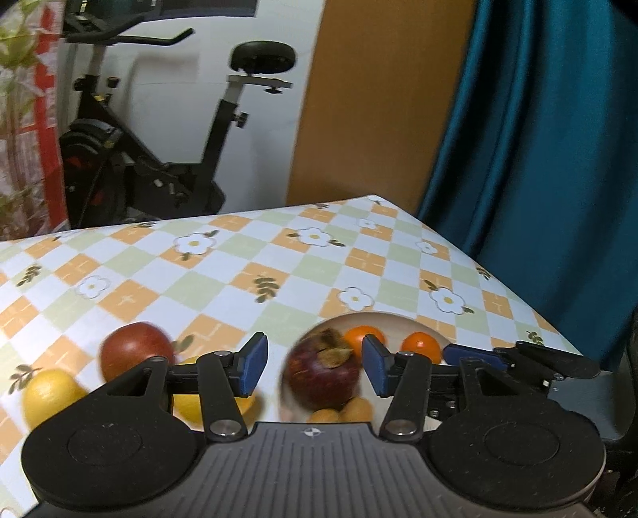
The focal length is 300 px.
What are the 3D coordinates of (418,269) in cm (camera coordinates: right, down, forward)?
(14.3, 0.2, 41.2)

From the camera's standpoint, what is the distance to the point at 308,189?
0.625 m

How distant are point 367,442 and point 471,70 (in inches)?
26.13

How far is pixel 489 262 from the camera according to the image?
515 mm

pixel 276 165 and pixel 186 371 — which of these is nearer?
pixel 186 371

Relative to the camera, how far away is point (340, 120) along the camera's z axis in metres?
0.538

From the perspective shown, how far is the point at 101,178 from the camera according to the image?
2.700ft

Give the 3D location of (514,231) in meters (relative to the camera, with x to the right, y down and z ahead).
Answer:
(0.358, -0.066, 0.458)

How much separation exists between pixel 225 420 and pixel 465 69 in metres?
0.676

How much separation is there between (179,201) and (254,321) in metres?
0.805

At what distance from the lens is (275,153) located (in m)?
1.122

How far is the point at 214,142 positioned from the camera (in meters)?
0.822

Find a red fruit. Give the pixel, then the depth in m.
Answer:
[136, 351], 0.164 m

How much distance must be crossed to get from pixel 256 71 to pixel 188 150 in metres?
0.497

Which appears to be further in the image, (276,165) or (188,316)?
(276,165)

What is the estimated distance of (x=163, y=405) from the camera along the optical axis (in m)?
0.068

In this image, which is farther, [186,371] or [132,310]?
[132,310]

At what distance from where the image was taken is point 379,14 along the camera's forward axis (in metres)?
0.405
